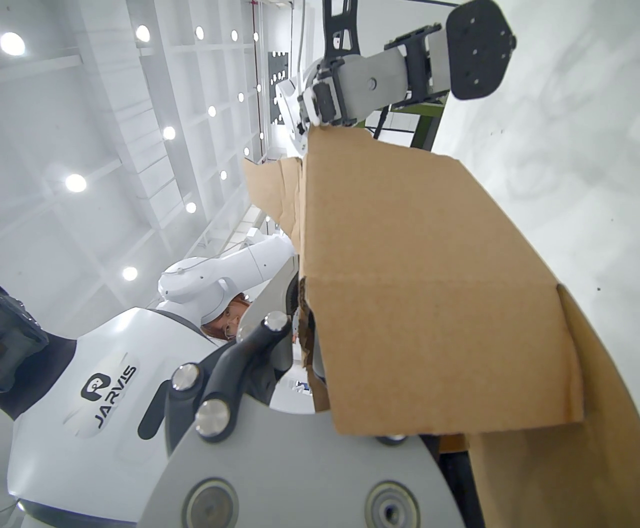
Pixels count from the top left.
**What's the camera depth reading for point column 73, row 328? Use feet. Just the number.**
11

**What's the depth of point column 84, row 61 in this frame? Use feet. Just the number.**
10

**Is the distance from the camera to point column 83, row 260 greater than the distance to point column 399, row 452?**
Yes

**How far from the camera would you say point column 182, row 17 is? Use feet. Just the number.**
13

